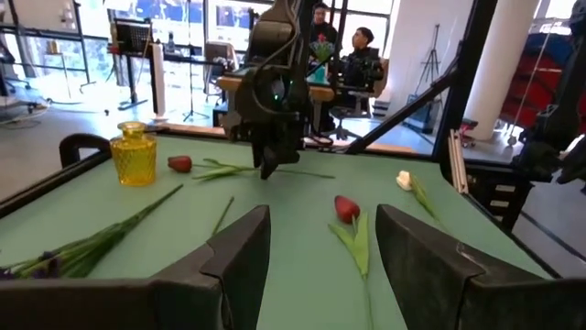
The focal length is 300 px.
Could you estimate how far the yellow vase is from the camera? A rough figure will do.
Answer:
483 millimetres
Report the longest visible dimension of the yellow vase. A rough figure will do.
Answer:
107 millimetres
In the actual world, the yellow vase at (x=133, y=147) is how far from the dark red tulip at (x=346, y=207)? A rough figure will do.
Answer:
357 millimetres
